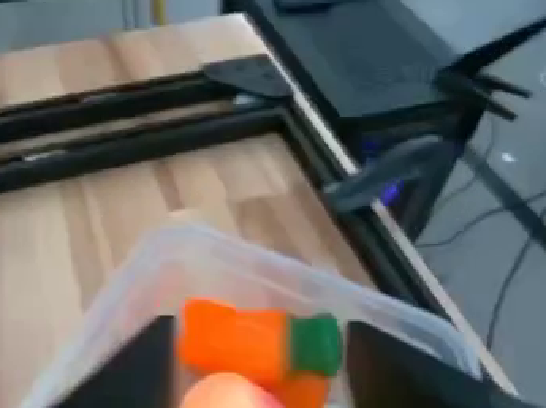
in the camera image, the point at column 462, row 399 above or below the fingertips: below
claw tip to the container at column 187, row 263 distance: 18.8 cm
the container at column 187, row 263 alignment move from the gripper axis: 2.2 cm left, 5.4 cm down
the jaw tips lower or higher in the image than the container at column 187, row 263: lower
